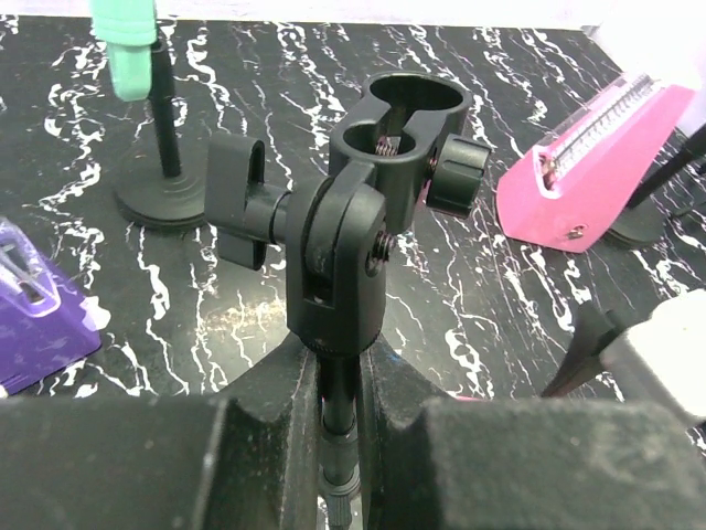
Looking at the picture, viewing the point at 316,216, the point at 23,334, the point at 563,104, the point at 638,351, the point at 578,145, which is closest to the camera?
the point at 316,216

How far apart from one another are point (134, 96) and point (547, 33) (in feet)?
2.59

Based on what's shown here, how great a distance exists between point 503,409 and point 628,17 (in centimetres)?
102.0

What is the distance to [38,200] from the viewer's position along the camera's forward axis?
0.38 meters

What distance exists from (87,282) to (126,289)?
0.03m

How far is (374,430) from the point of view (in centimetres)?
7.0

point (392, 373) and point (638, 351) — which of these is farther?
point (638, 351)

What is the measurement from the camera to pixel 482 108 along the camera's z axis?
1.992ft

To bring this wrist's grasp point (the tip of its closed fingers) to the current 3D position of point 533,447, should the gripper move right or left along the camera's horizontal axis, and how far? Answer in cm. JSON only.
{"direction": "right", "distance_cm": 1.6}

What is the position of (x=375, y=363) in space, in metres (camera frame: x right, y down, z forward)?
(0.007, 0.021, 0.095)

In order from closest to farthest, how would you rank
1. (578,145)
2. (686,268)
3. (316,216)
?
(316,216)
(578,145)
(686,268)

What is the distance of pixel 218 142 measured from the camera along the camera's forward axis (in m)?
0.10

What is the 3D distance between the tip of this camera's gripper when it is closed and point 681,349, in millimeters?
138

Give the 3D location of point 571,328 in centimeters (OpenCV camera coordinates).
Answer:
(23.1, 6.1, 43.6)

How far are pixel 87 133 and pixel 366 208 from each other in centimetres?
45.7

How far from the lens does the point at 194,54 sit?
534 millimetres

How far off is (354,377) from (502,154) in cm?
52.0

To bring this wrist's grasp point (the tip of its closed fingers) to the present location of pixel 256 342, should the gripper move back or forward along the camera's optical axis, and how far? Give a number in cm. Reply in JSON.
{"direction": "forward", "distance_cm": 20.8}

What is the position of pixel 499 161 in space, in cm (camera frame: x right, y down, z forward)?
(19.8, -13.7, 55.2)

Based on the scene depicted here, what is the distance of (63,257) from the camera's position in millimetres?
359

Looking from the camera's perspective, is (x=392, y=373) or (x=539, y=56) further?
(x=539, y=56)

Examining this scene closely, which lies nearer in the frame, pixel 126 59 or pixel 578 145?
pixel 126 59

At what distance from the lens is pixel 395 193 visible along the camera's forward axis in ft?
0.30

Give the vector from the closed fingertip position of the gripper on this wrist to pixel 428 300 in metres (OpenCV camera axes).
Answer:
(0.082, 0.013, 0.267)

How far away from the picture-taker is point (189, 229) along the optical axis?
0.40 m

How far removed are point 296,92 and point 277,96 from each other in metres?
0.03

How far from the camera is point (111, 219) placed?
389 mm
